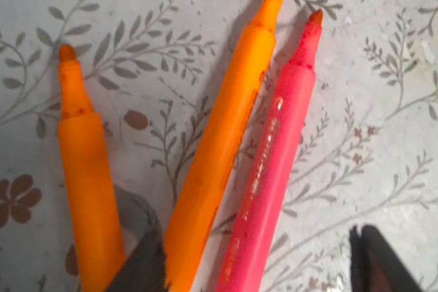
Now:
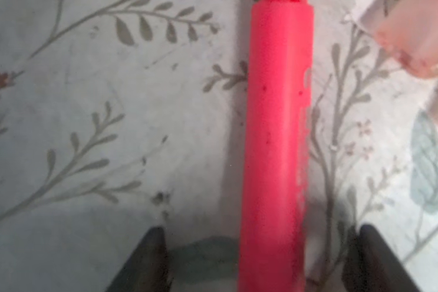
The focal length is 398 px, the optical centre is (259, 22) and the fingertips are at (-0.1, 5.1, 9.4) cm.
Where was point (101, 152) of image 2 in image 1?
[421, 179]
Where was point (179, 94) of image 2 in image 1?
out of view
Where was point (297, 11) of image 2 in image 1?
out of view
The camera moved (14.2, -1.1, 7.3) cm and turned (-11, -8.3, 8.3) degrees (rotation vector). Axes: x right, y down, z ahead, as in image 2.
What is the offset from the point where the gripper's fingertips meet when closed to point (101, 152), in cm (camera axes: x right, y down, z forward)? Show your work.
In image 1: (421, 179)
Lens distortion: small
Without the rotation = (421, 179) rotated by (11, 8.3, -8.3) degrees = (499, 75)
Disparity in x = 499 − 101 = 398 px
Pixels from centre = 499 − 259 = 240 px
Depth = (focal length × move right − pixels from centre × move ahead) ÷ disparity = (398 × 14.2 − 240 × 7.3) ÷ 398 = (5651.6 − 1752) ÷ 398 = 3899.6 ÷ 398 = 9.8 cm
Right of the camera ≈ -3.9 cm
Down from the camera ≈ 3.0 cm
Offset = (right, down, depth) − fingertips = (-3.9, 3.0, 9.8) − (-0.1, 5.1, 9.4) = (-3.8, -2.1, 0.4) cm
Between the fingers? maybe
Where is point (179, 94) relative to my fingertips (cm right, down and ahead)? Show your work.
In image 1: out of view, so can't triangulate
Depth by eye ≈ 10.0 cm
Right of the camera = (x − centre x) × depth ÷ focal length = (179 − 259) × 10.0 ÷ 398 = -2.0 cm
Down from the camera = (y − centre y) × depth ÷ focal length = (94 − 22) × 10.0 ÷ 398 = 1.8 cm
Offset = (right, down, depth) − fingertips = (-2.0, 1.8, 10.0) − (-0.1, 5.1, 9.4) = (-1.9, -3.3, 0.6) cm
Between the fingers? no
